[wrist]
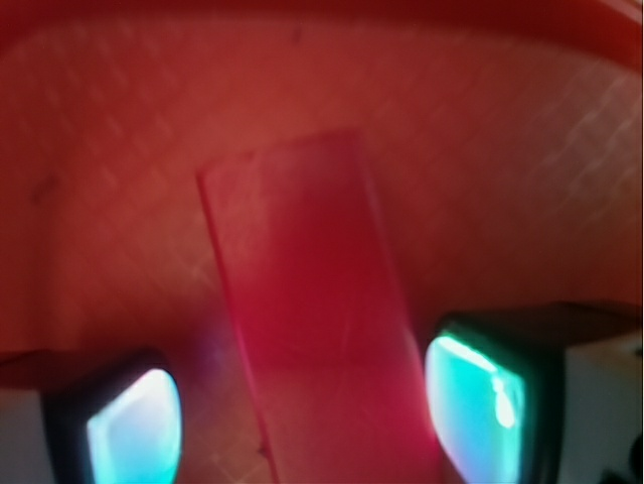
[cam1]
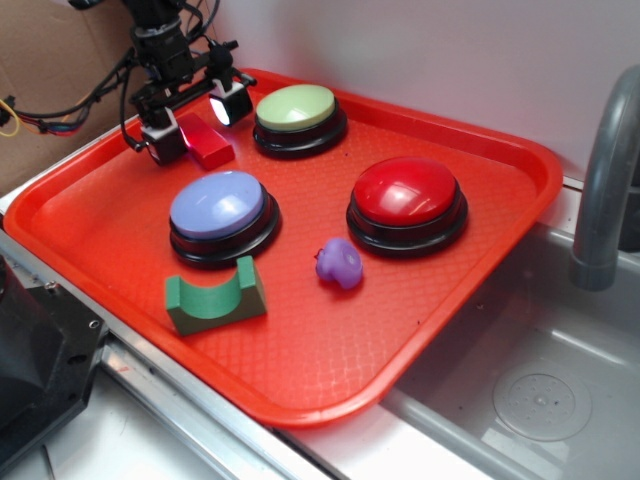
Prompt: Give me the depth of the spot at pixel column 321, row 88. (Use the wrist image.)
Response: 70 millimetres.

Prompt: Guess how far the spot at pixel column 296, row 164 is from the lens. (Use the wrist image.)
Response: 68 millimetres.

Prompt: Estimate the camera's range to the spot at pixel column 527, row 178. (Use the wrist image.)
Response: 70 millimetres.

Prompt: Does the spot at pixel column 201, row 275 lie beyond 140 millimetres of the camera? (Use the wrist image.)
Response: Nope.

